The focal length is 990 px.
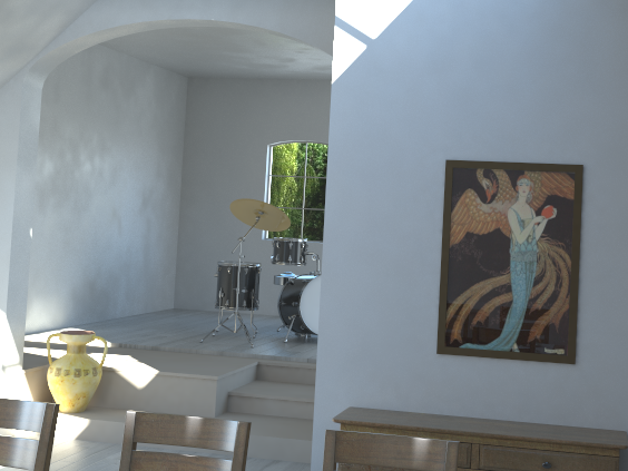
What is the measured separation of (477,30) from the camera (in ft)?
17.3

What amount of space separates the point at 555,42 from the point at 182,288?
8.32 meters

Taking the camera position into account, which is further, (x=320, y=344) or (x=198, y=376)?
(x=198, y=376)

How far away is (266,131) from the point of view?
40.7 feet

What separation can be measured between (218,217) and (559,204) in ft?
25.8

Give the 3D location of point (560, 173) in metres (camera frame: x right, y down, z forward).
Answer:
(1.31, -0.33, 5.14)

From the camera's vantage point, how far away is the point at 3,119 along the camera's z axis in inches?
297

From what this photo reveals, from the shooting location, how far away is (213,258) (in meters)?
12.6

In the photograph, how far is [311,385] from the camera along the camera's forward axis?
27.9ft

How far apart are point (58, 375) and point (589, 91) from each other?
463 centimetres

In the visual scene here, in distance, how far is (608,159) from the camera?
200 inches

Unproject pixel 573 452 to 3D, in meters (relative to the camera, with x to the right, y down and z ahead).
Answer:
(1.27, 1.06, 4.81)

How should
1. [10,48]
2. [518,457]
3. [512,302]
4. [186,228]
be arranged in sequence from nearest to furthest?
[518,457] → [512,302] → [10,48] → [186,228]

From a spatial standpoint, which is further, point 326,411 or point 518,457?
point 326,411

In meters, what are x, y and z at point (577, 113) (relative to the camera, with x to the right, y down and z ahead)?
(1.40, -0.65, 5.12)

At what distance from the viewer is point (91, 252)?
1073 cm

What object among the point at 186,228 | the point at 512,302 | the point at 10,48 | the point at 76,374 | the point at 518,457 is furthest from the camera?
the point at 186,228

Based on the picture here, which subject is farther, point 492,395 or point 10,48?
point 10,48

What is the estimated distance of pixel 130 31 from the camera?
24.5 ft

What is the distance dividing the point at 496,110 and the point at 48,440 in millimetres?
2825

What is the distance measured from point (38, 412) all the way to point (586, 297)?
278 centimetres

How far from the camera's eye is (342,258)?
5.49 m

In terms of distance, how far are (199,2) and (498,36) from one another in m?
2.67
